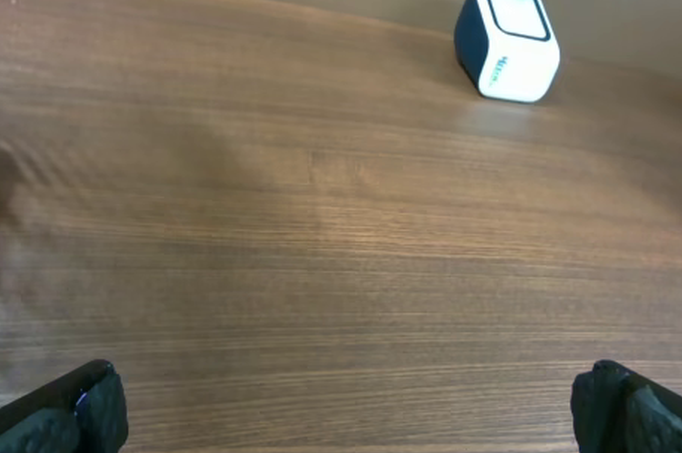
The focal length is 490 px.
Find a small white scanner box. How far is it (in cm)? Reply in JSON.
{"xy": [506, 42], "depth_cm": 49.3}
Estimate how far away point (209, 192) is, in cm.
32.1
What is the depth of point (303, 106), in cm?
42.3
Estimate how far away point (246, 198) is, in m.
0.325
